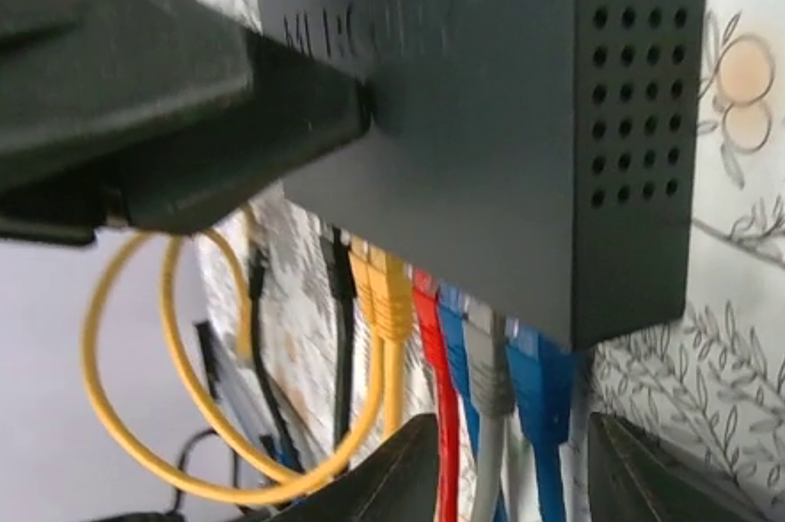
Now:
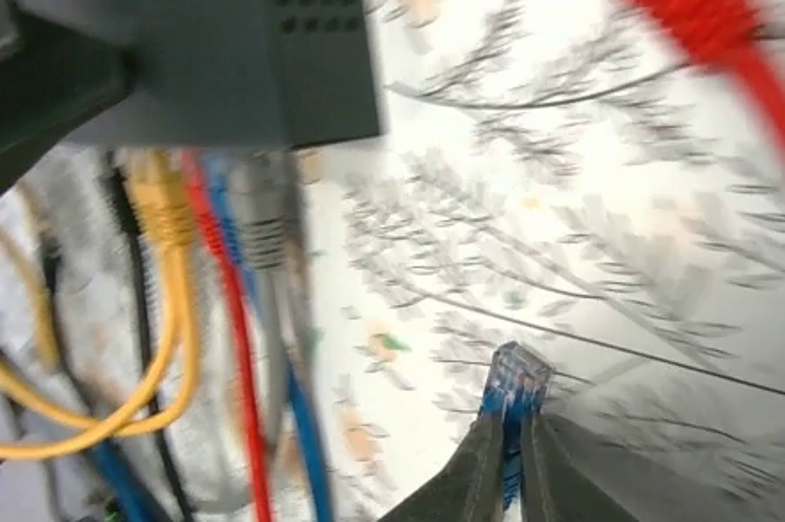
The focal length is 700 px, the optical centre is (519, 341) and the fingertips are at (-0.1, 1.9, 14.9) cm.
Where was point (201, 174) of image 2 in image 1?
[436, 287]
